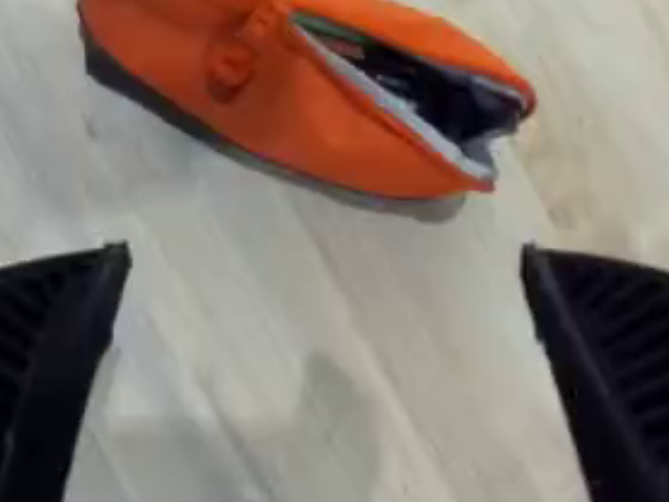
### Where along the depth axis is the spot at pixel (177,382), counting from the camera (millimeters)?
I'd estimate 455 mm.

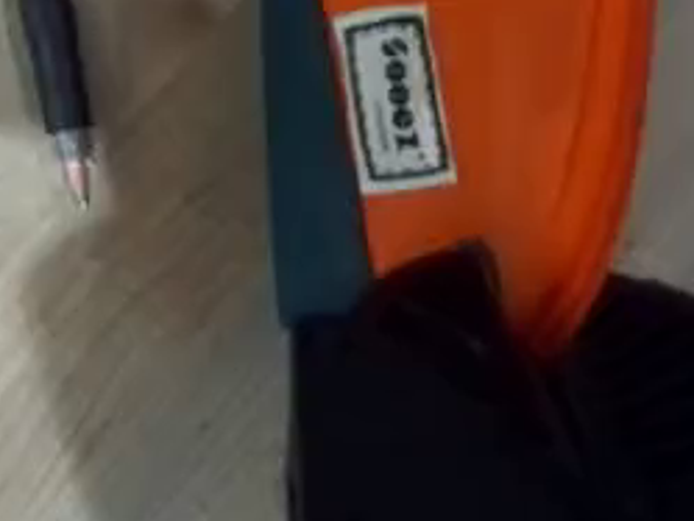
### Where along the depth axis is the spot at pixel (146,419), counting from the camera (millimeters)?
I'd estimate 239 mm.

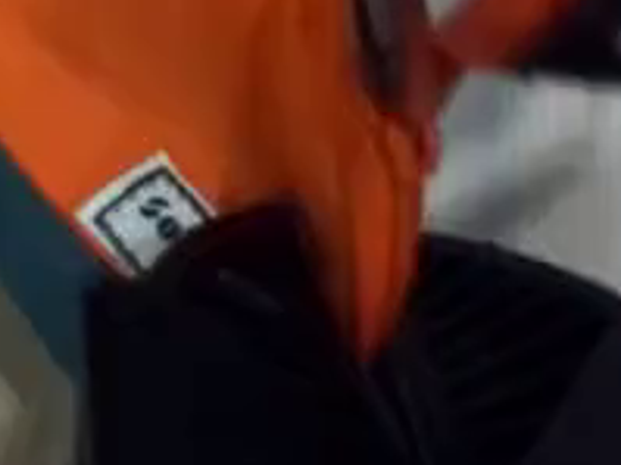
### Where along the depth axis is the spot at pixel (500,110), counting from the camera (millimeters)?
I'd estimate 305 mm.

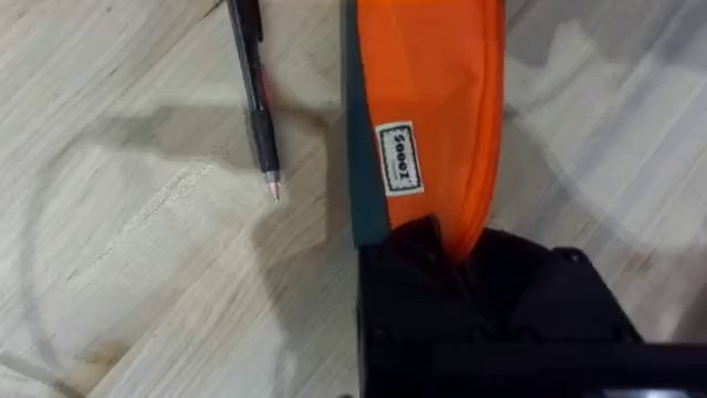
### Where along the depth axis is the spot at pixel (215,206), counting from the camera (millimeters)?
I'd estimate 226 mm.

